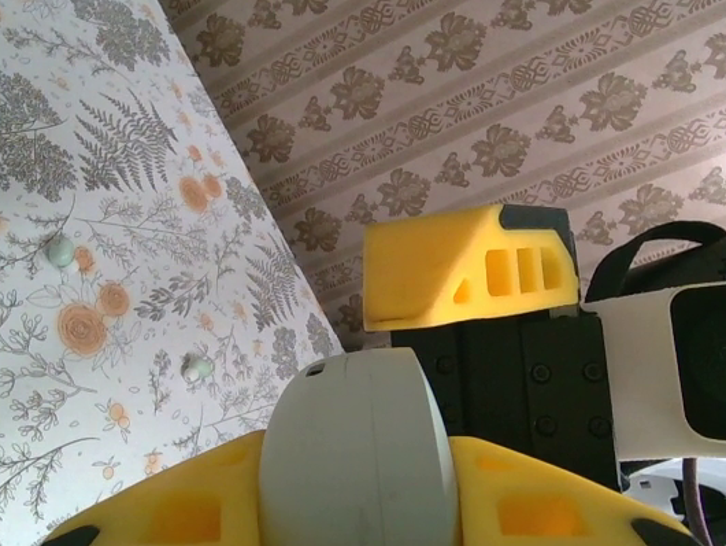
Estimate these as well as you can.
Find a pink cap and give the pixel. I can't answer that: there isn't a pink cap in the photo.
earbuds visible? yes
